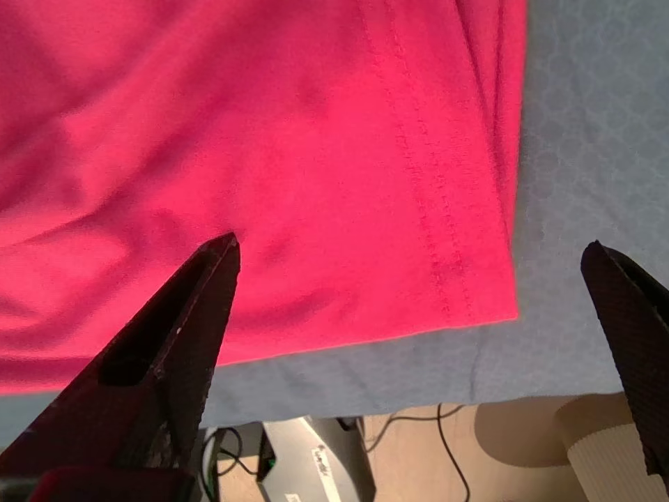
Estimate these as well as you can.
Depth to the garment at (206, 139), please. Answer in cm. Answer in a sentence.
The distance from the camera to the garment at (206, 139) is 12.5 cm.
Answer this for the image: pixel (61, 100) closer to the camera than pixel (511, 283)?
Yes.
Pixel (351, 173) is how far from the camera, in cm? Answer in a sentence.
Pixel (351, 173) sits 13.2 cm from the camera.
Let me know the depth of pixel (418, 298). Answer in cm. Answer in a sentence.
Pixel (418, 298) lies at roughly 15.3 cm from the camera.
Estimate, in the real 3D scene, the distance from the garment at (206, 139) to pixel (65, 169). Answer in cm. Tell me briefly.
Straight-line distance, the garment at (206, 139) to pixel (65, 169): 3.9 cm.
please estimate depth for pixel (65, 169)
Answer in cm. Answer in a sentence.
Looking through the camera, pixel (65, 169) is about 12.7 cm away.
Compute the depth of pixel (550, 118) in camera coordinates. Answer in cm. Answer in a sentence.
From the lens, pixel (550, 118) is about 12.2 cm away.
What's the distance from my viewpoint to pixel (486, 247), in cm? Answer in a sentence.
The camera is separated from pixel (486, 247) by 14.0 cm.
